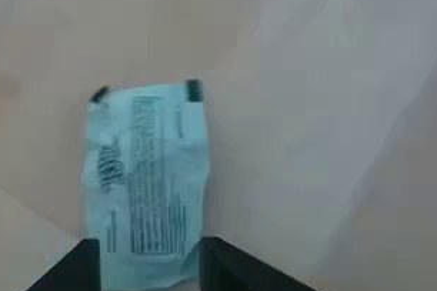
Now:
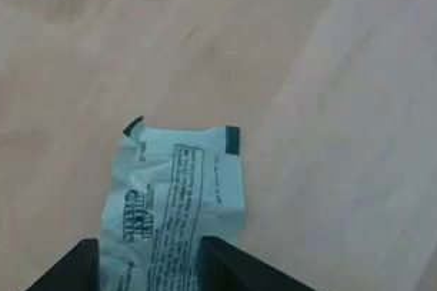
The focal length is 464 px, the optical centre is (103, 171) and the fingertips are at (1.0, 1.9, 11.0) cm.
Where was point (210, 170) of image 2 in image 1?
[167, 115]
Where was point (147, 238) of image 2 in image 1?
[122, 185]
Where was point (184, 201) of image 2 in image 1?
[147, 142]
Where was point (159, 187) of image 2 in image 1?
[124, 135]
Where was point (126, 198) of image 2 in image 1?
[99, 155]
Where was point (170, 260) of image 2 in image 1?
[148, 200]
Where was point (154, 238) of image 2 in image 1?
[128, 183]
